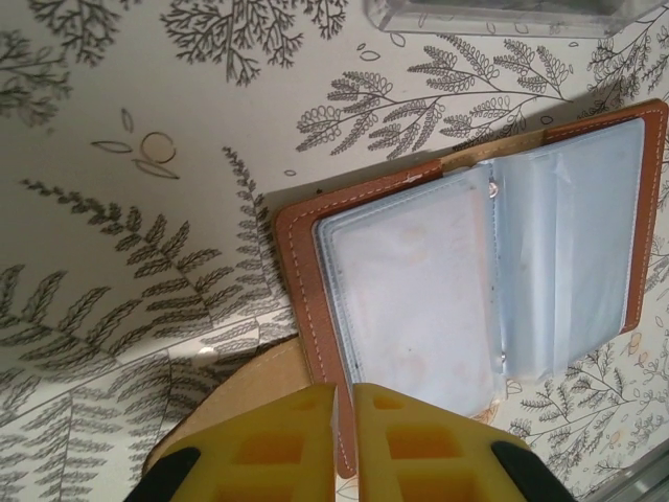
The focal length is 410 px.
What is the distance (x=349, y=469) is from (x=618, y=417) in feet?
0.65

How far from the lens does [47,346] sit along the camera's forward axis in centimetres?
9.7

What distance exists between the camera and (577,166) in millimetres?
141

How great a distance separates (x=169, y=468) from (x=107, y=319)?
0.06 meters

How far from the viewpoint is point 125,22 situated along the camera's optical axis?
0.09 m

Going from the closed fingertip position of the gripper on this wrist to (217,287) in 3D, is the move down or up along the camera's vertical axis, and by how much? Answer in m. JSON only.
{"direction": "up", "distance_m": 0.025}

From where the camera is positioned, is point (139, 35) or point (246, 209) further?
point (246, 209)

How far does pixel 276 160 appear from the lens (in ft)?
0.36

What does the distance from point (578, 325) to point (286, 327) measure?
122mm

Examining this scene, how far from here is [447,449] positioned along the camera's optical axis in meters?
0.07

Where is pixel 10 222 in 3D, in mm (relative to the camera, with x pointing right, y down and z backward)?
(-71, -6, -87)

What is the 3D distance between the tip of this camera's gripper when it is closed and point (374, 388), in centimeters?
1.2

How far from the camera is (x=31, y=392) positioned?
0.322 ft

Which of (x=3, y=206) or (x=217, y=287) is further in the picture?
(x=217, y=287)

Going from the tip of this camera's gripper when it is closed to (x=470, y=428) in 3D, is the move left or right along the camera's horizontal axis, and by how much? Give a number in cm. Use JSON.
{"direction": "right", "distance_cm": 2.1}

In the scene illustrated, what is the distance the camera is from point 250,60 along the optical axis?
0.10 m

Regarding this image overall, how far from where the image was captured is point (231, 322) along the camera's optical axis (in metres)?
0.12

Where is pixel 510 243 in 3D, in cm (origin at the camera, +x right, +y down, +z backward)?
(6.0, -0.3, -14.1)

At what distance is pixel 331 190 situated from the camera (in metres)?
0.12

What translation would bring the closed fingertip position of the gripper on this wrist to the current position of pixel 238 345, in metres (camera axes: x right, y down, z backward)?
(-0.031, -0.007, -0.026)

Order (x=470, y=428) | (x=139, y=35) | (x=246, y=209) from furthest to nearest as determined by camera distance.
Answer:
(x=246, y=209) > (x=139, y=35) > (x=470, y=428)

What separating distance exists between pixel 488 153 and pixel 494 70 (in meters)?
0.03

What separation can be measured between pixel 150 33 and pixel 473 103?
3.80 inches

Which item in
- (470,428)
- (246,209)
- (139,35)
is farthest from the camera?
(246,209)

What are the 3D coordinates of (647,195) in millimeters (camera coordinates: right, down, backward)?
(124, -23, -161)

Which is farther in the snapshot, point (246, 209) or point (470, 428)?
point (246, 209)

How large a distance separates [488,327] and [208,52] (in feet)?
0.41
